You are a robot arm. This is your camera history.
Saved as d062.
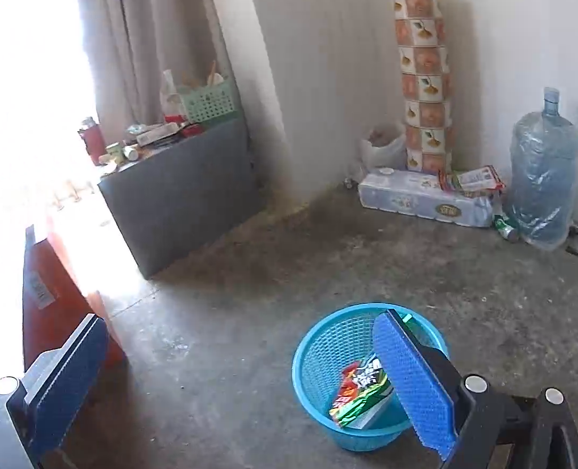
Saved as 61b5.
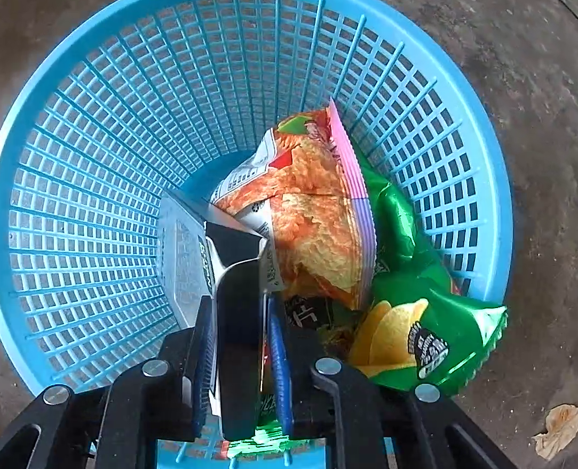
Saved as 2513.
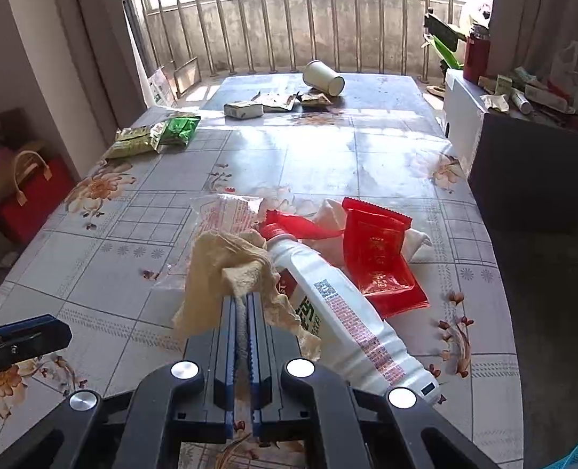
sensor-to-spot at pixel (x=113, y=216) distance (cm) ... 38.8
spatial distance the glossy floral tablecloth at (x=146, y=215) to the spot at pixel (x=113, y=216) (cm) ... 5.1
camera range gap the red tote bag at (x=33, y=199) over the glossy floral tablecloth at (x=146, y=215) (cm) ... 52.8
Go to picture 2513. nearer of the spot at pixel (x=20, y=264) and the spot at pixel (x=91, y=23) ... spot at pixel (x=20, y=264)
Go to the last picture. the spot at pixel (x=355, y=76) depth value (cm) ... 79.0
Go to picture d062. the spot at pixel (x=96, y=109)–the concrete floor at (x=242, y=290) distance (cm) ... 87.7
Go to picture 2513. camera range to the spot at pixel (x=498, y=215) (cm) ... 92.3
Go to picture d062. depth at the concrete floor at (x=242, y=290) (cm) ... 98.7
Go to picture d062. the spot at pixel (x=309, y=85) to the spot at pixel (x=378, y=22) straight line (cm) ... 49.6
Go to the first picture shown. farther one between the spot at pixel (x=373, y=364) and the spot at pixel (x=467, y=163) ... spot at pixel (x=467, y=163)
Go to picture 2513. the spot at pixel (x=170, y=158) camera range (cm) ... 47.7
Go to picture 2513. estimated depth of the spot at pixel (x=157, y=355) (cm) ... 25.4
